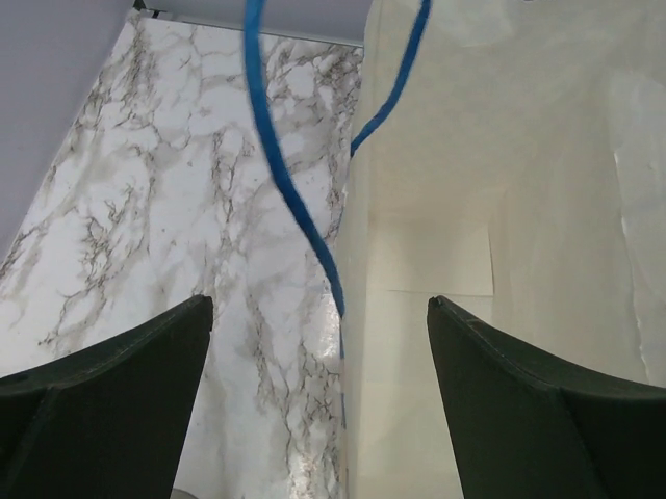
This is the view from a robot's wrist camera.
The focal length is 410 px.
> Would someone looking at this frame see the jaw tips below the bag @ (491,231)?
Yes
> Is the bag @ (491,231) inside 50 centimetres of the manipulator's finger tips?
Yes
